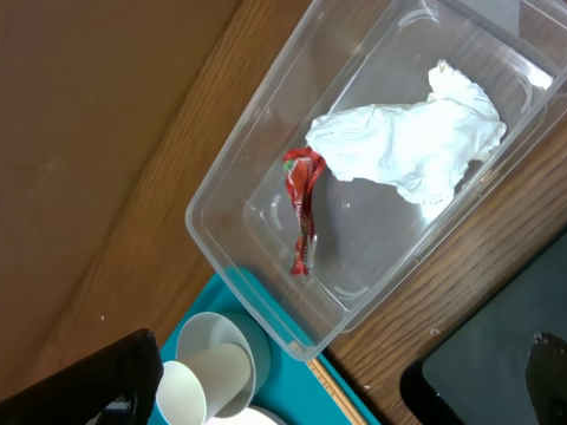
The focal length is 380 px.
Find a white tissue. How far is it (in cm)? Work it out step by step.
Location: (406, 146)
Endpoints: (340, 180), (495, 108)
Size in the image = sqrt((495 - 340)**2 + (180 - 108)**2) = 171 px
True size ~ 15.8 cm
Depth = focal length * true size / size in the image = 380 * 15.8 / 171 = 35.1 cm
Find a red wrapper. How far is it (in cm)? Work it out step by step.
Location: (304, 164)
Endpoints: (303, 148), (310, 266)
Size in the image = sqrt((310 - 303)**2 + (266 - 148)**2) = 118 px
True size ~ 12.3 cm
Depth = focal length * true size / size in the image = 380 * 12.3 / 118 = 39.6 cm
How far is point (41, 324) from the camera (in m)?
0.644
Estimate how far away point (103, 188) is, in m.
0.527
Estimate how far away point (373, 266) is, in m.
0.395
